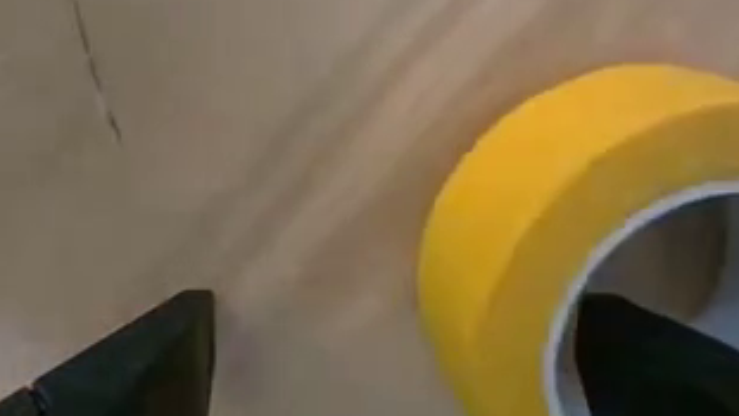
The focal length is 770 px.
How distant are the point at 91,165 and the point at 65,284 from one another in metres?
0.017

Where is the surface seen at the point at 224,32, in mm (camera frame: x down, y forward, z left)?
(-22, 96, 18)

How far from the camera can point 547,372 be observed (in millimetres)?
95

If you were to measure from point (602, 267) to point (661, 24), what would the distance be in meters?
0.036

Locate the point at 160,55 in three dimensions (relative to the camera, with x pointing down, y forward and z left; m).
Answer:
(-0.019, 0.095, 0.026)

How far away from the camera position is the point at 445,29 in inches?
4.05

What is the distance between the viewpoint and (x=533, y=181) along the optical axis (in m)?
0.093

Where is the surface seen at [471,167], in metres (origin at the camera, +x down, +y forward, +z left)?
(-0.006, 0.106, -0.014)

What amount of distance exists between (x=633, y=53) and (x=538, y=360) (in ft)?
0.151

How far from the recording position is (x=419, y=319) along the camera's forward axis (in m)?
0.115

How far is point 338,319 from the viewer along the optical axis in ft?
0.368

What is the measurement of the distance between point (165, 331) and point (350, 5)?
0.154ft

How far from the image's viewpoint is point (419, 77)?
10.4 centimetres

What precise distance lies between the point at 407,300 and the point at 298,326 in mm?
16

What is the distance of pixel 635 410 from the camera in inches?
3.59

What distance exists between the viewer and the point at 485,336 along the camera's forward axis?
0.306ft

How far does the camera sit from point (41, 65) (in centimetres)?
9.2

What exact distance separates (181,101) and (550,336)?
54 mm

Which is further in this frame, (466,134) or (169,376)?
(466,134)

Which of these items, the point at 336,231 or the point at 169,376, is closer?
the point at 169,376
